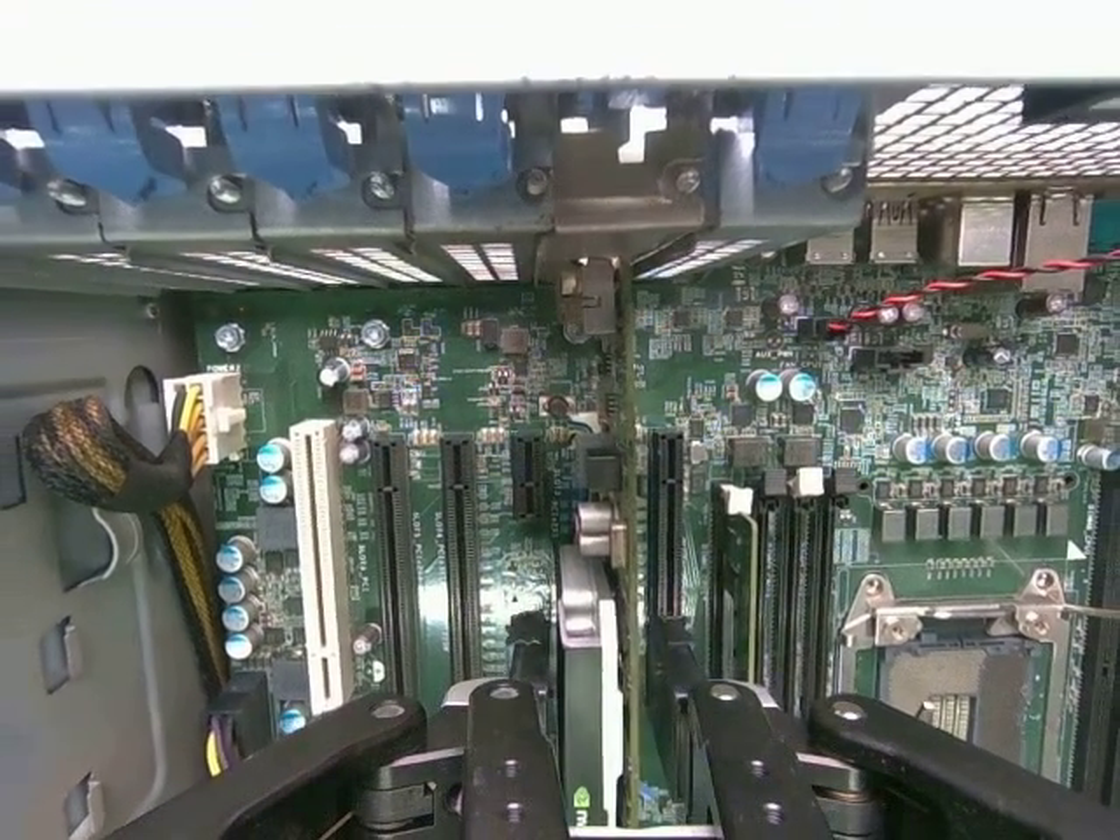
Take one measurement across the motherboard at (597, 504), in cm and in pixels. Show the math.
Real size ≈ 27.3 cm
Edges: (216, 488), (1096, 526)
Apparent size = √((1096 − 216)² + (526 − 488)²) = 881 px
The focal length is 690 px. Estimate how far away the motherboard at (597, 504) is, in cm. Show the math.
Depth = focal length × real size / apparent size = 690 × 27.3 / 881 = 21.4 cm
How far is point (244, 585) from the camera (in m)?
0.202
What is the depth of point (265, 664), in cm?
21.1
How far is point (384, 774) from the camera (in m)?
0.092
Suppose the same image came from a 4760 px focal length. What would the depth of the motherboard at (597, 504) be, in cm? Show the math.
Depth = focal length × real size / apparent size = 4760 × 27.3 / 881 = 147.5 cm
